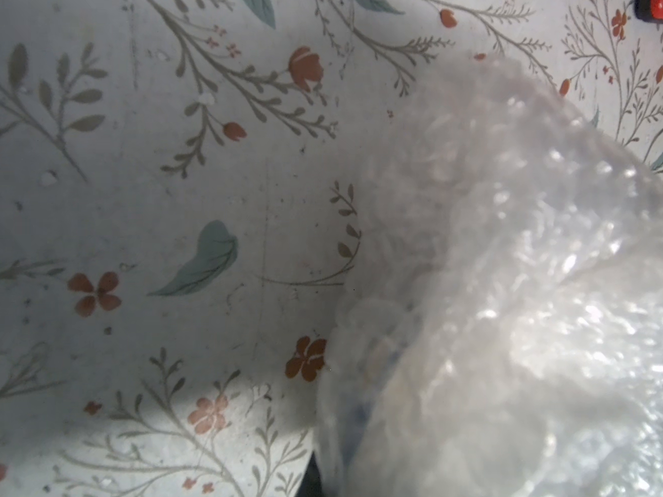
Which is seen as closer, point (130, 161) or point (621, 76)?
point (130, 161)

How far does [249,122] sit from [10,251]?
2.72 inches

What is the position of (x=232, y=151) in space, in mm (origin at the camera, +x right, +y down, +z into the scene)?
(-30, -28, 107)

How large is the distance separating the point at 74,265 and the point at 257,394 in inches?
2.60

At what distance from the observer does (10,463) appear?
0.322ft

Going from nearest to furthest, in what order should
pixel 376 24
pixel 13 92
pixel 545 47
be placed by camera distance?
pixel 13 92 < pixel 376 24 < pixel 545 47

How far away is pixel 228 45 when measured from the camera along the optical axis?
10.3cm

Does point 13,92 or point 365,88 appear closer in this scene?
point 13,92

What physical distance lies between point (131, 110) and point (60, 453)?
9.3 cm

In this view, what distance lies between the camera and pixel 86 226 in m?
0.097

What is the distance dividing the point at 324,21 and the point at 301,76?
0.061 feet

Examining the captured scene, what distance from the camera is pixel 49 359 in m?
0.098

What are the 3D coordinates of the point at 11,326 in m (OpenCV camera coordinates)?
(-0.083, 0.019, 0.094)

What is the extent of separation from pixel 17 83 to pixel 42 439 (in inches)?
3.47

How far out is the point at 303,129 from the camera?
114 millimetres

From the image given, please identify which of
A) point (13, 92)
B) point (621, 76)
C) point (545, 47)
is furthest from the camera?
point (621, 76)

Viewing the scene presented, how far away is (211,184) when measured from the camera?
106 mm

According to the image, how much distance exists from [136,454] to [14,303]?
0.176 feet

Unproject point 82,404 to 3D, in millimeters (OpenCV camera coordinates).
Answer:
(-71, 42, 102)

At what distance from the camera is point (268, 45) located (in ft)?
0.350

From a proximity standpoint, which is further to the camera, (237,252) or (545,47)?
(545,47)

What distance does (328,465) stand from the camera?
0.075 meters

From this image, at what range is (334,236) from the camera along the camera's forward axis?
0.403 feet
